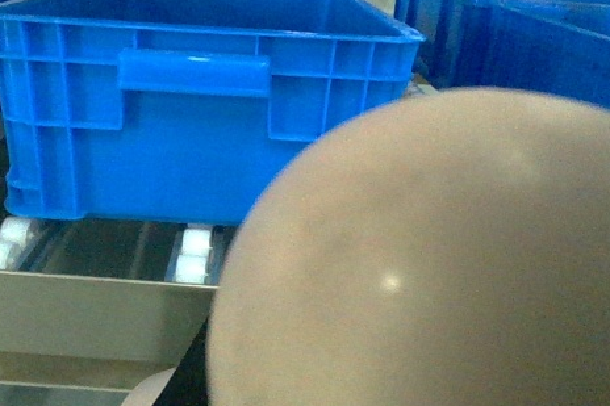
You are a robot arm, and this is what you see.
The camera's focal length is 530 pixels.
Q: Measure the width of the handle at x=145, y=70 from the image.
A: approximately 2.6 cm
Q: Tell me how far into the scene the handle at x=145, y=70 sits, measured from the camera.
A: approximately 35.3 cm
